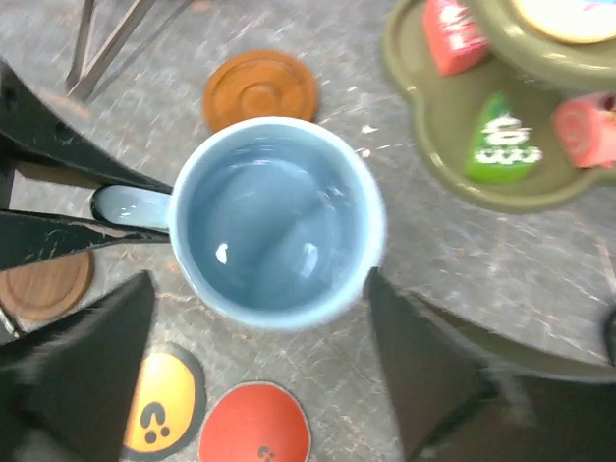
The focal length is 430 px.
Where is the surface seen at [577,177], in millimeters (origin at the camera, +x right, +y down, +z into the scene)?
(218, -44, 369)

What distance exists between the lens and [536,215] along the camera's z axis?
14.65 inches

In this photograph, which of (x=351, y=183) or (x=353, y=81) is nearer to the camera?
(x=351, y=183)

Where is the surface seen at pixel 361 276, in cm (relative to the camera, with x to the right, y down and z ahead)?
(2.2, 1.9, 18.4)

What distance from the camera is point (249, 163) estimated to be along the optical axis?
20.3 cm

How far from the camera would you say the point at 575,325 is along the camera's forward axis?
34.6cm

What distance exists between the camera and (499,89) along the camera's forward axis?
1.322ft

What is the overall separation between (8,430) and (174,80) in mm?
414

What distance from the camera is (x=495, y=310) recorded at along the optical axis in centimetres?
34.9

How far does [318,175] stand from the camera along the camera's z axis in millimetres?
209

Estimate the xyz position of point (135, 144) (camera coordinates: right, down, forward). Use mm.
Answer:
(-168, -85, 398)

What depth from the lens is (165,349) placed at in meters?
0.339

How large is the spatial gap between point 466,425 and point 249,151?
14.9 centimetres

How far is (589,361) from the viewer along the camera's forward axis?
0.338 metres

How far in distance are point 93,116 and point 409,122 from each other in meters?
0.308

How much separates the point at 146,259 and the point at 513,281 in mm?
306

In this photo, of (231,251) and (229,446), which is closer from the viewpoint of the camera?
(231,251)

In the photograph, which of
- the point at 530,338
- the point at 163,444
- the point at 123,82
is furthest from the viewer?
the point at 123,82

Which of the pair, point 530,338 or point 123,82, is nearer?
point 530,338

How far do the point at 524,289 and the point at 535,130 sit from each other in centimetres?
14.1

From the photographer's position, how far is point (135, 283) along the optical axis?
0.122m

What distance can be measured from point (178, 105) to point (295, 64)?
4.77 inches

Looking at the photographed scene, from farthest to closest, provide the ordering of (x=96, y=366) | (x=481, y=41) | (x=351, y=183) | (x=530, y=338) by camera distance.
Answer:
(x=481, y=41), (x=530, y=338), (x=351, y=183), (x=96, y=366)
